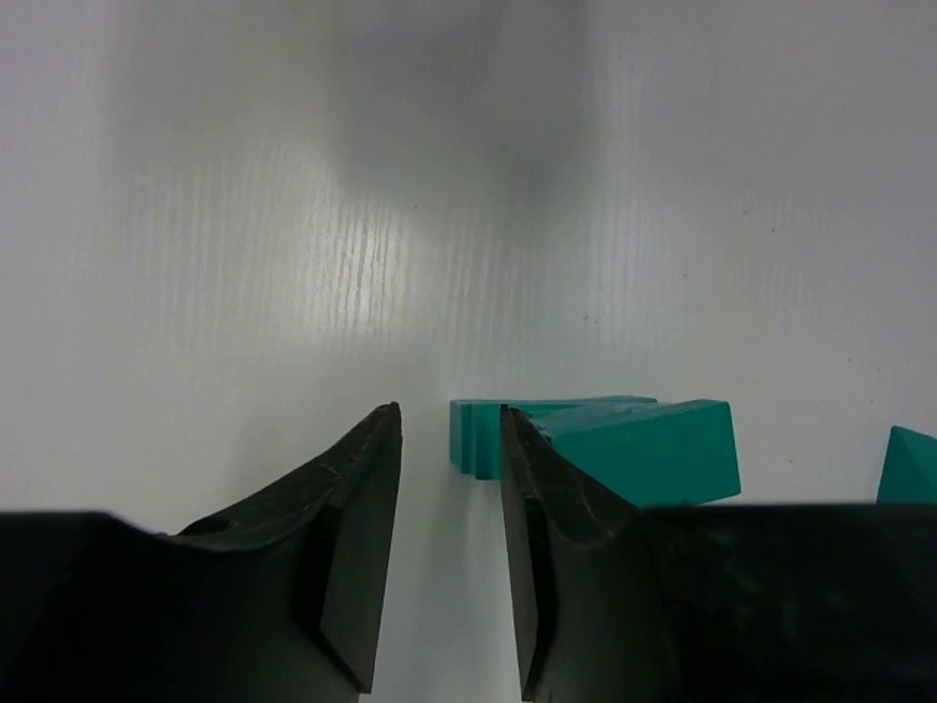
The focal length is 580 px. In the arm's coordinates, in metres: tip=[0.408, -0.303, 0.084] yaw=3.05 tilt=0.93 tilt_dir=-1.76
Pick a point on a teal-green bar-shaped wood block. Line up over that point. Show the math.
Teal-green bar-shaped wood block: at (909, 475)
Spot straight below the gripper: (430, 409)
Gap right in the image ≈ 0.214 m
Gap up in the image ≈ -0.032 m
Image right, in the arm's axes = (cos(yaw), sin(yaw)) = (cos(3.05), sin(3.05)) = (-0.996, 0.091)
Image up, in the arm's axes = (-sin(yaw), cos(yaw)) = (-0.091, -0.996)
Move = gap right × image right + gap up × image up = 0.214 × (-0.996, 0.091) + (-0.032) × (-0.091, -0.996) = (-0.210, 0.051) m
Target = tip + move = (0.408, -0.303) + (-0.210, 0.051) = (0.198, -0.252) m
Distance to move = √((-0.210)² + 0.051²) = 0.216 m
Lined up before moving (within 0.02 m)? 0.216 ≥ 0.02, so no
